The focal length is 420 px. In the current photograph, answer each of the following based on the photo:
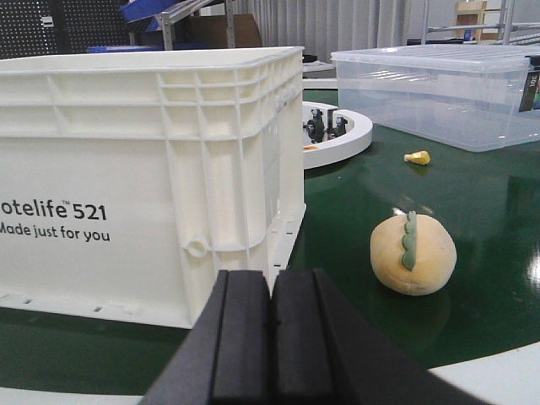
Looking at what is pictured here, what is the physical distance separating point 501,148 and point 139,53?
0.704m

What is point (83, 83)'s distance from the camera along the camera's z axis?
30.6 centimetres

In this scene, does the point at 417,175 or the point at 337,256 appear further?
the point at 417,175

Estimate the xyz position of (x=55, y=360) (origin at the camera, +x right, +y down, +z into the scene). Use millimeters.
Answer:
(-172, 136, 334)

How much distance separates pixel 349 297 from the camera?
15.90 inches

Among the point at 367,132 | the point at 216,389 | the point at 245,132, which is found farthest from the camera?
the point at 367,132

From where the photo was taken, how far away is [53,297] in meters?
0.401

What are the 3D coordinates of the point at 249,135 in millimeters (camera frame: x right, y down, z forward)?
(-16, -39, 303)

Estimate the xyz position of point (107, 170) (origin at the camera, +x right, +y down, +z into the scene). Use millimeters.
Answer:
(-129, -15, 331)

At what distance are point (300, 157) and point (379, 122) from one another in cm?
62.9

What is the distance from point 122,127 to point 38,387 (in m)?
0.200

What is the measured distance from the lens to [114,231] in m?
0.355

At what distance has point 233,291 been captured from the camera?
0.099 meters

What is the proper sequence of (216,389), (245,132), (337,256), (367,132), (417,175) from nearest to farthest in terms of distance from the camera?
(216,389) < (245,132) < (337,256) < (417,175) < (367,132)

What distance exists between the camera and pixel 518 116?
831 millimetres

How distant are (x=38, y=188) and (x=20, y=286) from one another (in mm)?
118

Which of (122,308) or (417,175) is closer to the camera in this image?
(122,308)

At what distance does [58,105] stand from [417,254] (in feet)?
1.050

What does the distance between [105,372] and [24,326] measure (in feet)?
0.366

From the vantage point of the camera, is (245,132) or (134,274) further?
(134,274)

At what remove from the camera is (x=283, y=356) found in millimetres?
79

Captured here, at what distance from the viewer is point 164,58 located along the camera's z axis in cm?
57.0

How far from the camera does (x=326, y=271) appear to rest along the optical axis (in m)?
0.451
